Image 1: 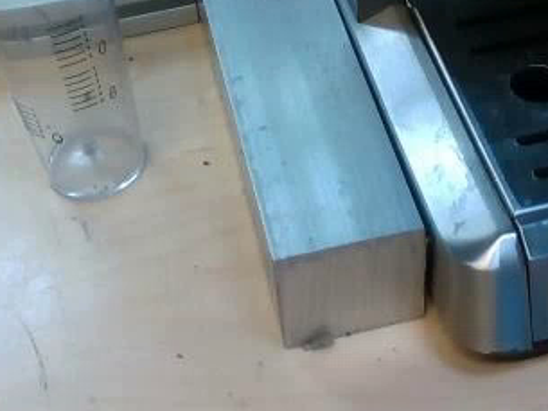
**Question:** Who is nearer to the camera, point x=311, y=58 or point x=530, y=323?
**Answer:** Point x=530, y=323.

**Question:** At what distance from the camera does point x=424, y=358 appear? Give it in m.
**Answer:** About 0.377 m.

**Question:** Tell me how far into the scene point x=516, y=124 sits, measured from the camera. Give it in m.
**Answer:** About 0.366 m.

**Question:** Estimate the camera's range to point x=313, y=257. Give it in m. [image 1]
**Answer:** About 0.348 m.

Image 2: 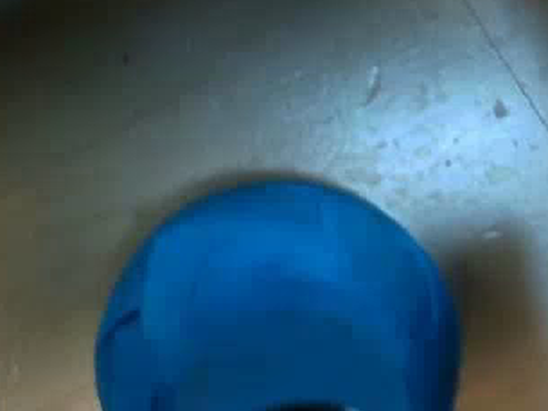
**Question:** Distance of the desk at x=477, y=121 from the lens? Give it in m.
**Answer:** About 0.160 m.

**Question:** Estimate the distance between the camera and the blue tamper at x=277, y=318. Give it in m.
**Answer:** About 0.122 m.

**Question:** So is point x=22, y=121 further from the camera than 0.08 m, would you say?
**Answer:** Yes.

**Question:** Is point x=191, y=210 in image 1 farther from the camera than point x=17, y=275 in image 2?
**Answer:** Yes.

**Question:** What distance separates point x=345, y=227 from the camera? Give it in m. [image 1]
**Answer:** About 0.352 m.

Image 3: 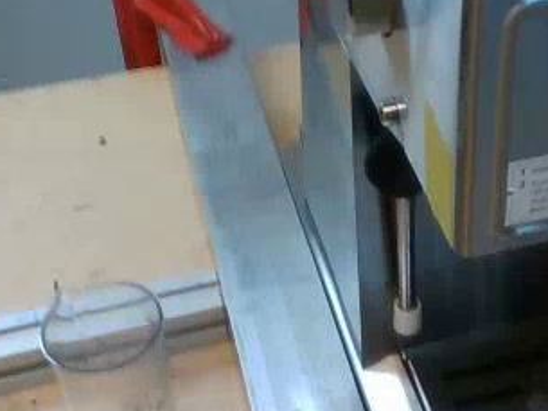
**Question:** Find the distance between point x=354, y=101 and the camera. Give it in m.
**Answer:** About 0.434 m.

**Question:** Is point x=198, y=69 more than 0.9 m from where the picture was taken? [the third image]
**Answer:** No.

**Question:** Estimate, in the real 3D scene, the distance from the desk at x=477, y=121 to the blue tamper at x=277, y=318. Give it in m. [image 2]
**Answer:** About 0.054 m.

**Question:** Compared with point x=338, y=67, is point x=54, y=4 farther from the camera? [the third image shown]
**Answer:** Yes.

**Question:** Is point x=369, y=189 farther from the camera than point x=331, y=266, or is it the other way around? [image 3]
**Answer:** Point x=331, y=266.

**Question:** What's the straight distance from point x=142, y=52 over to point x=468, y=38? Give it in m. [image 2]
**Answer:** About 0.047 m.

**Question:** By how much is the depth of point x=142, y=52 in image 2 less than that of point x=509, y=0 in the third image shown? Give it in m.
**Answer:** 0.109 m.

